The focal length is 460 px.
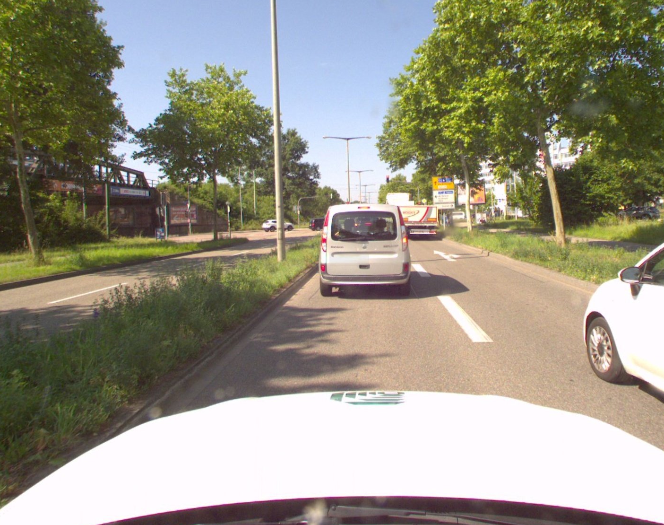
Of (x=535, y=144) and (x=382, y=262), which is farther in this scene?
(x=535, y=144)

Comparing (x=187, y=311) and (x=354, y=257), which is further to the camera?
(x=354, y=257)

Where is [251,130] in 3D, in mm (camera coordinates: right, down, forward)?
(-5748, -9353, 32692)

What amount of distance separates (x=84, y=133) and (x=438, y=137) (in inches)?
783

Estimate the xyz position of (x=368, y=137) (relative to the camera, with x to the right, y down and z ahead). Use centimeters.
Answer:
(411, -1352, 4922)

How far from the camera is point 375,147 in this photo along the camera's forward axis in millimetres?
43337

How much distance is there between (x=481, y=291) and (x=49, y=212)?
3444cm

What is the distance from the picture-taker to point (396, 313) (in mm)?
7691

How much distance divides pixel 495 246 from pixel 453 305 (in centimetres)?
1069

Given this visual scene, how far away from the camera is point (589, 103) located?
12435 mm

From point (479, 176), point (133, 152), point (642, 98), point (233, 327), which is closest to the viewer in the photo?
point (233, 327)

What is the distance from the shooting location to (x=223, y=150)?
1289 inches

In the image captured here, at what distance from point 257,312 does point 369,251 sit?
230cm

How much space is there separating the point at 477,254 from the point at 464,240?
5314mm

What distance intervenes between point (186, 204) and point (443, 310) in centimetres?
5591

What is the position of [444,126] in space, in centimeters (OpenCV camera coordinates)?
(704, -829, 2729)

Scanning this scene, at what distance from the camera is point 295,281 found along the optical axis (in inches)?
401

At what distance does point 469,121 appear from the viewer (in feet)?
86.7

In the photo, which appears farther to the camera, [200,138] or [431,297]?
[200,138]

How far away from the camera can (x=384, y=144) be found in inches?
1685

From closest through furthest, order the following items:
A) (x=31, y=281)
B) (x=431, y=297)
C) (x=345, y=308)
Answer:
(x=345, y=308), (x=431, y=297), (x=31, y=281)

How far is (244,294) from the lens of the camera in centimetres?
765

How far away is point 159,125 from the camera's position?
97.2 ft
